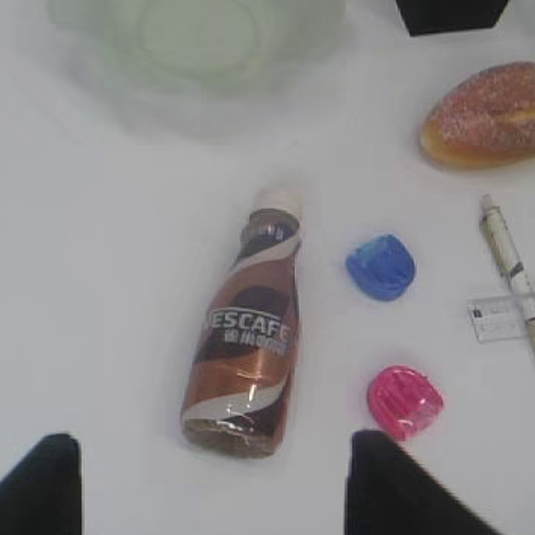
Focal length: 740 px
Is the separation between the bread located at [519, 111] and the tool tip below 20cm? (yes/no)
No
